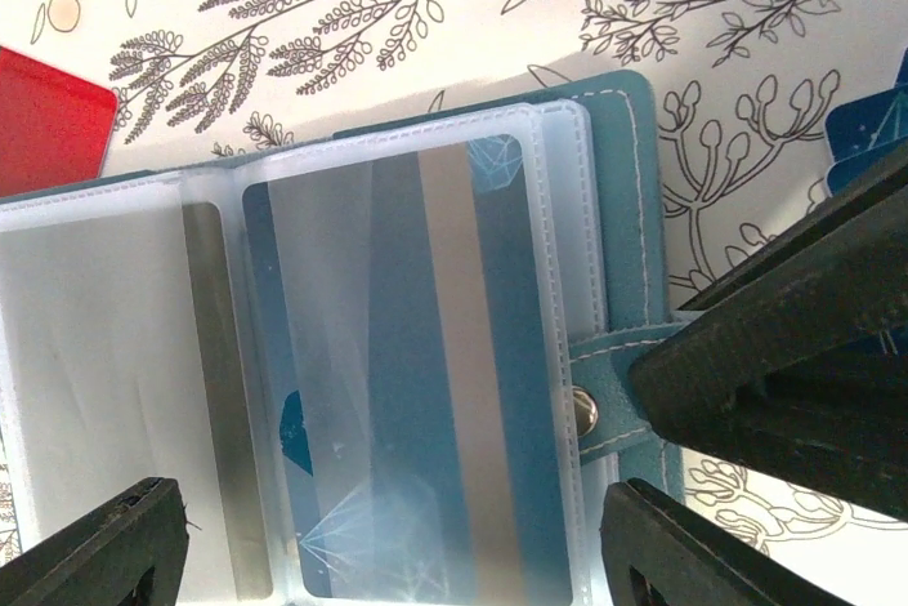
Give me the in-plane correction for aiming the gripper at the blue VIP card near 403,338. I need it in cm. Answer in JSON. Count left and up as positive. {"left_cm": -0.1, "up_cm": 2.2}
Would moving the gripper 4 centimeters in its pointing direction leave it still before the blue VIP card near 403,338? Answer in JSON. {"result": false}
